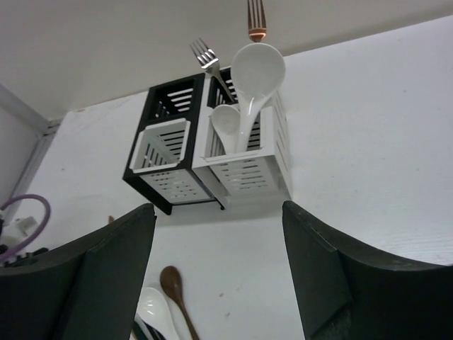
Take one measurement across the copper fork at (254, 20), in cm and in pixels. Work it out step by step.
Actual size: about 2.5 cm
Opposite edges: (248, 21), (265, 20)
Size in pixels = sqrt((265 - 248)^2 + (21 - 20)^2) = 17 px
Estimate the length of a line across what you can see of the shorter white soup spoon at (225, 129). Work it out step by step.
Actual size: about 3.6 cm
Opposite edges: (214, 129), (239, 129)
Size in pixels = 239 - 214 = 25 px
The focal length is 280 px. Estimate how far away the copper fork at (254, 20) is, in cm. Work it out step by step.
Depth = focal length * actual size / size in pixels = 280 * 2.5 / 17 = 41.2 cm
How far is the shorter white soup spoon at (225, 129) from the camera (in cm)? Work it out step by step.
Depth = focal length * actual size / size in pixels = 280 * 3.6 / 25 = 40.3 cm
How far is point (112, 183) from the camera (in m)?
0.584
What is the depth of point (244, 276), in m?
0.389
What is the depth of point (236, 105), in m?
0.386
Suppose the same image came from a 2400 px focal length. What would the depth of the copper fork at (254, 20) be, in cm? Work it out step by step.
Depth = focal length * actual size / size in pixels = 2400 * 2.5 / 17 = 352.9 cm
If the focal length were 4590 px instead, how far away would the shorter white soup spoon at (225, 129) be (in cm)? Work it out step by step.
Depth = focal length * actual size / size in pixels = 4590 * 3.6 / 25 = 661.0 cm
